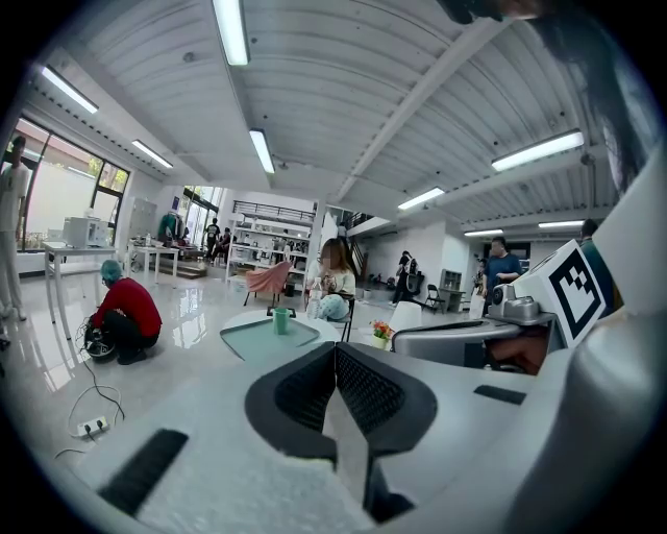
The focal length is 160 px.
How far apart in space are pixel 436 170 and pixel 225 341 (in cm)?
341.5

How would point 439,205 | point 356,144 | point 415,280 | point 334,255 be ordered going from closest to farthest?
point 334,255 → point 356,144 → point 439,205 → point 415,280

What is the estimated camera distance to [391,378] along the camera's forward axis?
62mm

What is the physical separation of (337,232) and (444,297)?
403.7 centimetres

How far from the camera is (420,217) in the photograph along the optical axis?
14.670 feet

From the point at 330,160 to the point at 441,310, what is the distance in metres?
4.809

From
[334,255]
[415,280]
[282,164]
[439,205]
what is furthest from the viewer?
[415,280]

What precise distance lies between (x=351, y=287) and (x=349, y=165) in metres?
2.478

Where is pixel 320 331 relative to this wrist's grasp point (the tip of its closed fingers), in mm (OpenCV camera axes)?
(-71, 243, 580)

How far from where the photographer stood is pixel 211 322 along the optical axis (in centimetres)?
163.3

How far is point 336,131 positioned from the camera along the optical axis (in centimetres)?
189.4

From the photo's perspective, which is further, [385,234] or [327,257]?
[385,234]

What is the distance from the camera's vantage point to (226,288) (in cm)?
304.3

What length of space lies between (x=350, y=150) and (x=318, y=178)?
1.309 meters

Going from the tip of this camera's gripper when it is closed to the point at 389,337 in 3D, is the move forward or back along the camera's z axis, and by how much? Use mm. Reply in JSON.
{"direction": "forward", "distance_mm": 907}

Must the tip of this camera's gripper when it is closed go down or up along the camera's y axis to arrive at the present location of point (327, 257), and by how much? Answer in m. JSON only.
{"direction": "up", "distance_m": 0.138}

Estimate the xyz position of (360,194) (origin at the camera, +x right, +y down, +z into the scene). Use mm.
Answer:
(685, -1912, 3941)

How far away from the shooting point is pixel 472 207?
297.9 centimetres

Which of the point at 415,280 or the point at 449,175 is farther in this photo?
the point at 415,280

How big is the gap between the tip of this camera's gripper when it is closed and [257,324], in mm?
632

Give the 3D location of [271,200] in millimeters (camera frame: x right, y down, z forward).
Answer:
(-1994, -2093, 4614)

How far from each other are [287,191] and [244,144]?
1.832 m

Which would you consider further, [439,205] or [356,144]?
[439,205]

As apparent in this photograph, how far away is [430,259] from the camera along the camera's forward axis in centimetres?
451.1

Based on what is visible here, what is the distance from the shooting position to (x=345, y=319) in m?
1.463

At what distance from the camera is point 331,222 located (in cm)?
540.8

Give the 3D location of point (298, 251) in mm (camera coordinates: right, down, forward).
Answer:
(-912, -375, 3969)
